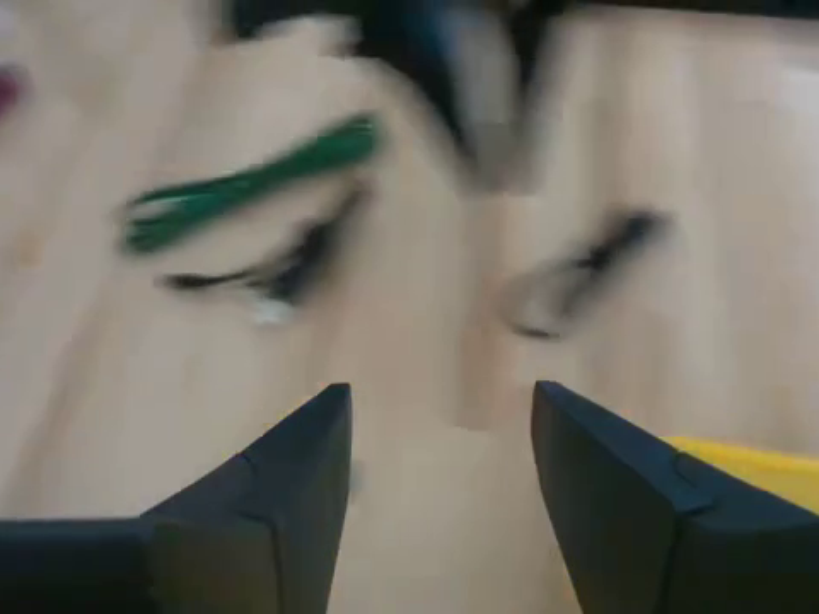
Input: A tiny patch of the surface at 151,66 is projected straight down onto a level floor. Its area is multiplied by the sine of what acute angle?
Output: 90°
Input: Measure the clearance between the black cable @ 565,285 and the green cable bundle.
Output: 11.8 cm
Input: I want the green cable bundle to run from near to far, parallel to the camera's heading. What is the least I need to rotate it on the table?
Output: 67°
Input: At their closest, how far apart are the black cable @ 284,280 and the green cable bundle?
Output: 2.1 cm
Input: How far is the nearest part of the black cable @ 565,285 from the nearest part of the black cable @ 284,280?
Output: 9.2 cm
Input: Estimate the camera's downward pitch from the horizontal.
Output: 64°
